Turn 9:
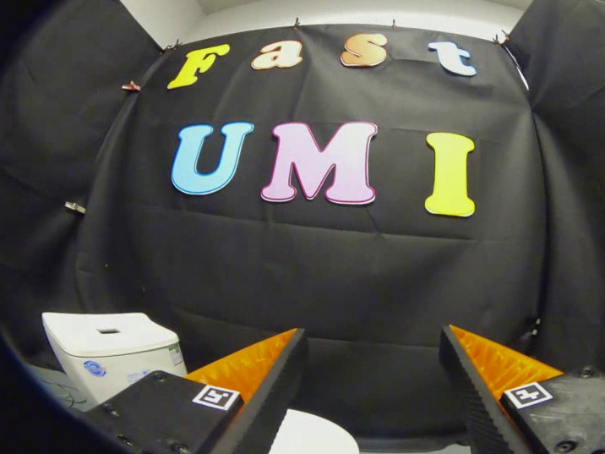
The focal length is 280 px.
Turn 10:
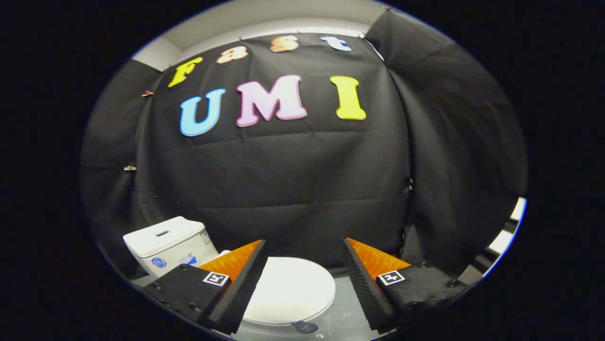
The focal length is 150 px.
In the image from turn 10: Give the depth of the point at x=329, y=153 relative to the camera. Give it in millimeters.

738

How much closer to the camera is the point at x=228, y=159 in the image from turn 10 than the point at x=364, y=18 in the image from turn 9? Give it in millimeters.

563

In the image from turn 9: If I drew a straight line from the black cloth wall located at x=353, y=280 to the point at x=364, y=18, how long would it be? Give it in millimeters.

1861

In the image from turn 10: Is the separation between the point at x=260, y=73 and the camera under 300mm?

no

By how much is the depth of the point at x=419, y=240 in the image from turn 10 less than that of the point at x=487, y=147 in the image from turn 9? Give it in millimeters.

120

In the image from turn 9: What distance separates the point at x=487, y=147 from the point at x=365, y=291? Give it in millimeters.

691

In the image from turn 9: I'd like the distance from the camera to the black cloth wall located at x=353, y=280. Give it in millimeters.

780

